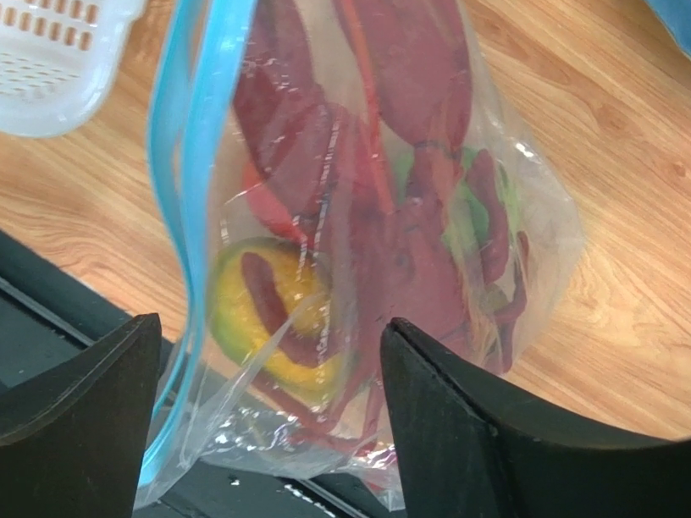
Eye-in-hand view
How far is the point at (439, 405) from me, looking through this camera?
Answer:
10.0 cm
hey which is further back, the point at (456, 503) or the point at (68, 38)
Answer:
the point at (68, 38)
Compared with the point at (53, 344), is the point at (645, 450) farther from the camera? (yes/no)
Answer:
no
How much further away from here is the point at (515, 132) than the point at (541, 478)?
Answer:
27.0 cm
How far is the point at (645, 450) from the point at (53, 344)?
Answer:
37.1 cm
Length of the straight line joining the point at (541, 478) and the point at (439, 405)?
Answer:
3.7 cm
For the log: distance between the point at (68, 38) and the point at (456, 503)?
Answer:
33.1 cm
